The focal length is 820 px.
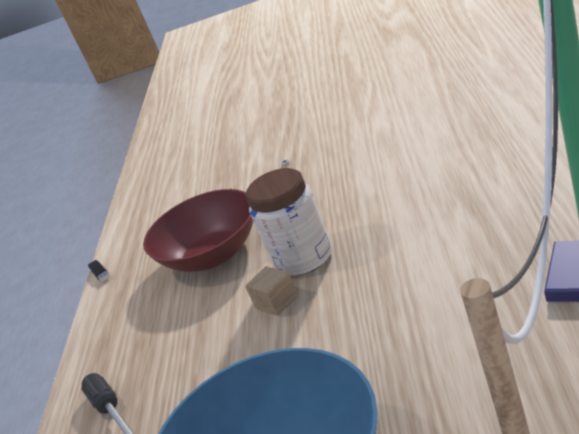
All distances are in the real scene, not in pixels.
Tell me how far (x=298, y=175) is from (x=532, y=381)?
0.308 meters

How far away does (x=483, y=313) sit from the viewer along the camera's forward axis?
13.91 inches

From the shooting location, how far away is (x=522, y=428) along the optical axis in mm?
392

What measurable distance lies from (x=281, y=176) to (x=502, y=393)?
469mm

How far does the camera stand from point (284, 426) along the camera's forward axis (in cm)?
66.0

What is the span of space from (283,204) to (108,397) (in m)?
0.243

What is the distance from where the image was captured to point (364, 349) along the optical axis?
2.346 feet

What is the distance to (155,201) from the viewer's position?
109.2 cm

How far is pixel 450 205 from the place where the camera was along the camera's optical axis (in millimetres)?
852

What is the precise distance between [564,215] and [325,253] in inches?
9.35

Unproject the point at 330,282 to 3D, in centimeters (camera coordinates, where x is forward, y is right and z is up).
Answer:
(81.2, 4.1, -6.6)

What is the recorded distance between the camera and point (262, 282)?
796mm

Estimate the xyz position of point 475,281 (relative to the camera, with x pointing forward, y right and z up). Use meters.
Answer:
(0.358, 0.082, -0.028)

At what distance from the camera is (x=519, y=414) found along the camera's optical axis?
388mm

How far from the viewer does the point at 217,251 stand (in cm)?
86.3

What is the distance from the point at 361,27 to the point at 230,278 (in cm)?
65.5

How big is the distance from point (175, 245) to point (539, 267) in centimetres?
55.3

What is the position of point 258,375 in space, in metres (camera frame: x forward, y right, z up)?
(0.669, -0.026, -0.130)
